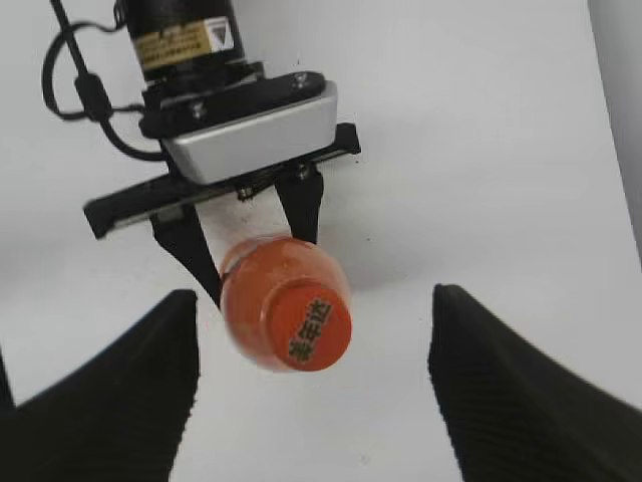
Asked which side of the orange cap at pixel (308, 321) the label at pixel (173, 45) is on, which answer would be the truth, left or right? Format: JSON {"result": "left"}
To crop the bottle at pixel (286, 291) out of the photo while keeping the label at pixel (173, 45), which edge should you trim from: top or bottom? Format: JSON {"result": "bottom"}
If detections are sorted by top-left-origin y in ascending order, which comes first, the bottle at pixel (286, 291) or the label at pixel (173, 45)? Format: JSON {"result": "the label"}
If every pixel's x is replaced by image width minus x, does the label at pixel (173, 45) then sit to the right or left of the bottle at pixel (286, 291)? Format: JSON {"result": "right"}
